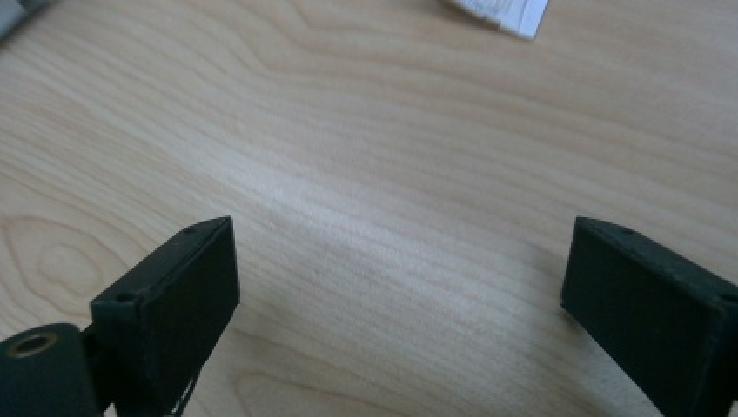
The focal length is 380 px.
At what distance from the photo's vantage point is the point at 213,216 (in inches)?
4.85

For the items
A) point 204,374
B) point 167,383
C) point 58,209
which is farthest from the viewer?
point 58,209

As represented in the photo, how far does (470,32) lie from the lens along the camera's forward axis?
14.2 centimetres

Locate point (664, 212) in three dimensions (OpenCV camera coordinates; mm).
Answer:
(87, 1, 110)

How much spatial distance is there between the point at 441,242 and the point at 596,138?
0.062m

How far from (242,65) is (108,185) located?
0.065 meters

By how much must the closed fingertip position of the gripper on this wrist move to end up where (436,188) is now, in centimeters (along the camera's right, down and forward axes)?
(1.2, -1.3, 0.7)

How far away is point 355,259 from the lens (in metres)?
0.113

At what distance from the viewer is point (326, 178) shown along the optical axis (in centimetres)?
12.4

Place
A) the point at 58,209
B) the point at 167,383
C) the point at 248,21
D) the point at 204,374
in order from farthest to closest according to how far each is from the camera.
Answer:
the point at 248,21 > the point at 58,209 > the point at 204,374 > the point at 167,383

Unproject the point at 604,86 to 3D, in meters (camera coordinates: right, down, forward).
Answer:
(0.081, -0.042, 0.128)

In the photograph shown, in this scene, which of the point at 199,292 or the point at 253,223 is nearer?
the point at 199,292

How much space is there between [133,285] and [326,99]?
0.309 feet

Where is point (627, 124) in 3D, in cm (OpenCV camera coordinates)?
(8.4, -2.7, 12.2)

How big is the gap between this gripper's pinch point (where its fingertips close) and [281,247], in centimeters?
3.6

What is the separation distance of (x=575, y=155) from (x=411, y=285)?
67mm

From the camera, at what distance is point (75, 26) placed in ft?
0.536

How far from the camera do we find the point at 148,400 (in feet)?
0.197

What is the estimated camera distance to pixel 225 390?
102mm

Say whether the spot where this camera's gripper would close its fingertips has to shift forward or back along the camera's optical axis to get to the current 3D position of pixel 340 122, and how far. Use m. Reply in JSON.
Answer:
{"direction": "forward", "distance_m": 0.019}

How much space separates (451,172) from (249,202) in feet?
0.216

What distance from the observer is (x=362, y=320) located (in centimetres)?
10.6

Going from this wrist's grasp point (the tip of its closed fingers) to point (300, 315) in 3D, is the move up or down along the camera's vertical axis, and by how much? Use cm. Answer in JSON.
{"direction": "down", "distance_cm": 2.4}

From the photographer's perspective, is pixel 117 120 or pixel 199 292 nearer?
pixel 199 292

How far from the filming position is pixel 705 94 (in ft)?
0.406

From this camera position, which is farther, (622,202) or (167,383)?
(622,202)
